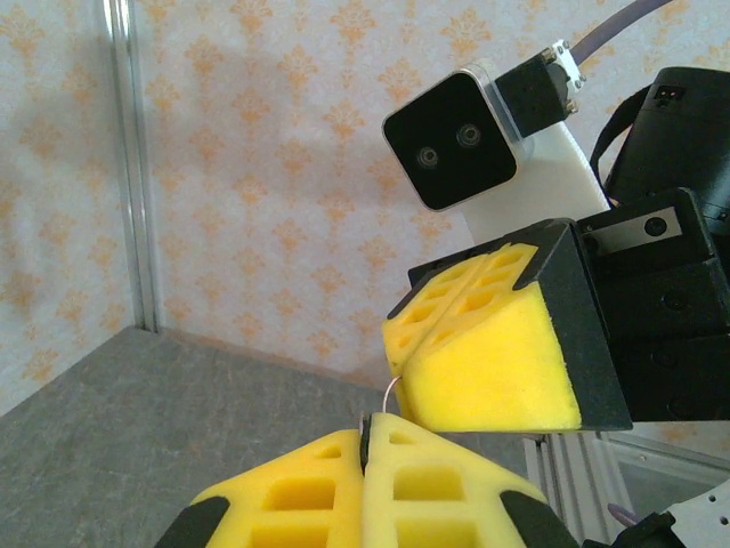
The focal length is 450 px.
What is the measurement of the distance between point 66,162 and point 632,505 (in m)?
0.901

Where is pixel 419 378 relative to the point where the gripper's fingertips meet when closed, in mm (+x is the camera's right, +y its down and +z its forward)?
(12, -12, 7)

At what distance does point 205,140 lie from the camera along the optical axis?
68.7 centimetres

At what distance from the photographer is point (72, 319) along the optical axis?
68.9 cm

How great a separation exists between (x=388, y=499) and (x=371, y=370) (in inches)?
28.77

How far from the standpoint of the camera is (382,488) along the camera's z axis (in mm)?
65

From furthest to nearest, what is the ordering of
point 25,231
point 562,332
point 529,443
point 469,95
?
point 529,443 > point 25,231 > point 469,95 > point 562,332

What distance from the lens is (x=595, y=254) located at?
15.1 cm

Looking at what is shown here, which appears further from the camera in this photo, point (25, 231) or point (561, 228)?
point (25, 231)

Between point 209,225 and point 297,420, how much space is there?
347 mm

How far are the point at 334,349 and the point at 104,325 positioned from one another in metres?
0.394

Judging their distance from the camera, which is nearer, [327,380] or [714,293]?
[714,293]

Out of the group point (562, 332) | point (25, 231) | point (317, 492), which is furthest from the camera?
point (25, 231)

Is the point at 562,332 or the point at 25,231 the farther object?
the point at 25,231

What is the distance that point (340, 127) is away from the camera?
2.065 ft

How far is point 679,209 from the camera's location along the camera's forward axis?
0.445 ft

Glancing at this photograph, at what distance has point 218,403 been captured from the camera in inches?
26.22

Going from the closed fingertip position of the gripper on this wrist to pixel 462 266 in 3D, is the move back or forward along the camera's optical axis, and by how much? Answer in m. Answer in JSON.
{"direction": "forward", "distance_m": 0.054}

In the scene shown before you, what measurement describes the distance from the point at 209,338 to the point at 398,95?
0.550 m

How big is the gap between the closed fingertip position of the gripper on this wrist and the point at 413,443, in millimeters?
16

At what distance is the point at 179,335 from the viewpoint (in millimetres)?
859

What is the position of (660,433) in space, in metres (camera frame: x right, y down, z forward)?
(0.462, 0.242, 0.681)

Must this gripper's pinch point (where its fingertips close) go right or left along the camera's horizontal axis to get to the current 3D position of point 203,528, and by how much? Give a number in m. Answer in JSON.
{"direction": "left", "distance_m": 0.021}

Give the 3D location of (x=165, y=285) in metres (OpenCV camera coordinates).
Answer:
(-0.354, 0.020, 0.819)

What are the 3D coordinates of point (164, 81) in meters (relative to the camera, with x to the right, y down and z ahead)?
(-0.290, -0.288, 0.664)

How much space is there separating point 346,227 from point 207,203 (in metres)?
0.236

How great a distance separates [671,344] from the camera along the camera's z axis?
13.3 centimetres
